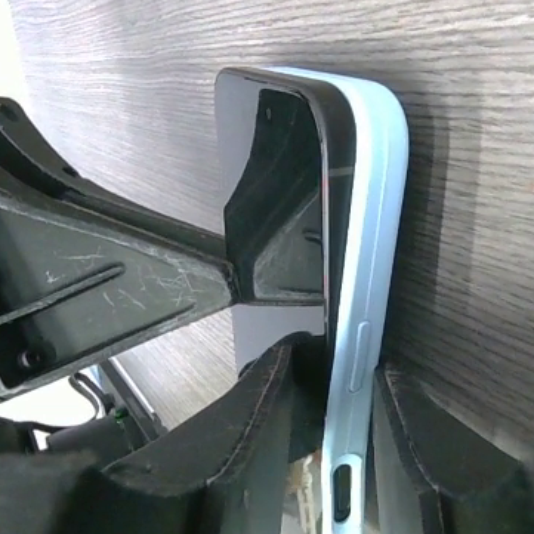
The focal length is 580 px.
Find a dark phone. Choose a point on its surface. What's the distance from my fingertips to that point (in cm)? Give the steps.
Where the fingertips would meet: pixel (329, 368), depth: about 14.9 cm
Dark phone: pixel (284, 124), depth: about 12.9 cm
Forward = object depth - fingertip depth = 12.9 - 14.9 = -2.0 cm
Right of the fingertips: about -1.0 cm
Down from the fingertips: about -5.7 cm
Distance = sqrt(forward^2 + right^2 + down^2) = sqrt((-2.0)^2 + (-1.0)^2 + (-5.7)^2) = 6.1 cm
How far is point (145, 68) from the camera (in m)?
0.26
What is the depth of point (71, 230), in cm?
17.3
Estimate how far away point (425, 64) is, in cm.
11.9
